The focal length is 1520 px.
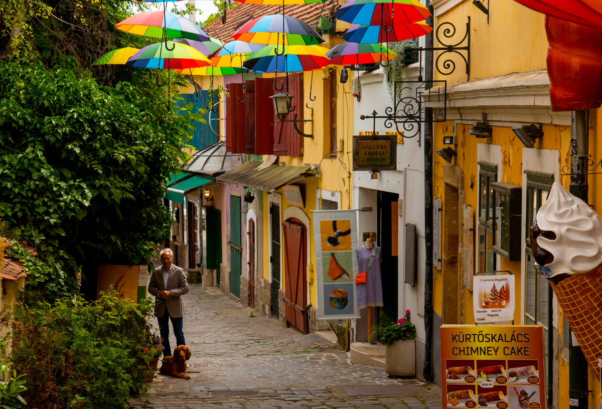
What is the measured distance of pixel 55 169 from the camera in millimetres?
18031

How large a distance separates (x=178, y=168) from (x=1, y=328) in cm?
895

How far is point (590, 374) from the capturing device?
33.4ft

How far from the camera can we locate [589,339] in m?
9.35

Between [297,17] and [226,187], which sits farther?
[226,187]

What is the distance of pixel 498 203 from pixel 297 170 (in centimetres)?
1599

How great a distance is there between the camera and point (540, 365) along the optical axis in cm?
1081

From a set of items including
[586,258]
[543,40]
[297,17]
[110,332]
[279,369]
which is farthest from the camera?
[297,17]

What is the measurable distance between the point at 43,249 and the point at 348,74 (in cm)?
1069

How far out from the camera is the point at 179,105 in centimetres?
4337

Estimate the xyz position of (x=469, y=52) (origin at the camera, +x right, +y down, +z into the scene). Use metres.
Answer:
(1.88, -1.69, 16.92)

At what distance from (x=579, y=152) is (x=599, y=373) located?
157 cm

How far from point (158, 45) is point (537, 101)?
414 inches

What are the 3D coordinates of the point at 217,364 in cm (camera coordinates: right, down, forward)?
(-130, 251, 2386)

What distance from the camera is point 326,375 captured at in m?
21.6

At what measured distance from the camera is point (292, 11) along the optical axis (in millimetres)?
33375

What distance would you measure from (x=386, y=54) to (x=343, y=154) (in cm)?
524

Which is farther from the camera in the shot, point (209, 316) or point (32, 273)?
point (209, 316)

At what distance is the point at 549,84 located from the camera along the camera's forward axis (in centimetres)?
1049

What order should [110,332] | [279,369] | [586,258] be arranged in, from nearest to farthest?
[586,258], [110,332], [279,369]

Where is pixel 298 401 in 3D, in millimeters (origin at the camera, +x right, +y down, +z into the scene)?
(-32, 2308, 17750)

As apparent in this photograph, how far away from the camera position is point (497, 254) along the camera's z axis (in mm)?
14508

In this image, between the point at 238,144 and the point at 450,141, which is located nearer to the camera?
the point at 450,141
